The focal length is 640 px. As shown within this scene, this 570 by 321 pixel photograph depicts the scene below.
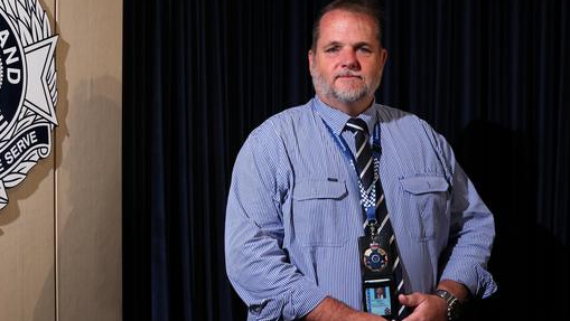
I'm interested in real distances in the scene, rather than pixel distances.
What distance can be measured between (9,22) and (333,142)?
103cm

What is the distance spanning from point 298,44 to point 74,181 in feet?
3.67

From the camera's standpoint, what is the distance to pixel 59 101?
6.93ft

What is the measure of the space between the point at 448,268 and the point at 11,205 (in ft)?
4.34

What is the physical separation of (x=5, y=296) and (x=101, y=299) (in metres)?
0.46

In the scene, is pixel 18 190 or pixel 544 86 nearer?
pixel 18 190

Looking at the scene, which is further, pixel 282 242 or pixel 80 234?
pixel 80 234

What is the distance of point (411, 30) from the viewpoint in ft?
8.52

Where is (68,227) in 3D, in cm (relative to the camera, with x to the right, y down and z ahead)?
(-74, 23, 217)

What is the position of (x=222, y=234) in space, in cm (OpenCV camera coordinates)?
(-26, 31, 268)

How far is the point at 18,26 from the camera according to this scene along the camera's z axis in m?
1.92

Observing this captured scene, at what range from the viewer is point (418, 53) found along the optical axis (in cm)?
260

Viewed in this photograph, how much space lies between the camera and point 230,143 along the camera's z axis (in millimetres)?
2720

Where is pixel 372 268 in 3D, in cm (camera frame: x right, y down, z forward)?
(23, 29, 172)

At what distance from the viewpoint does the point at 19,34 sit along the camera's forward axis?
1924mm

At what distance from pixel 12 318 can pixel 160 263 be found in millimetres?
662

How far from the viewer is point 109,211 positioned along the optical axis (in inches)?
93.2

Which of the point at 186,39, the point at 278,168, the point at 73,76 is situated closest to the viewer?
the point at 278,168

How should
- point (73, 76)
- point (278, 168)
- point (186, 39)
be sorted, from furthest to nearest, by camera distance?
point (186, 39)
point (73, 76)
point (278, 168)

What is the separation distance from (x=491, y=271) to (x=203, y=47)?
1.44m

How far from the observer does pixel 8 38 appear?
1.89 metres

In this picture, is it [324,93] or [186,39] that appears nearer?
[324,93]

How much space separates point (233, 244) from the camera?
1.74m
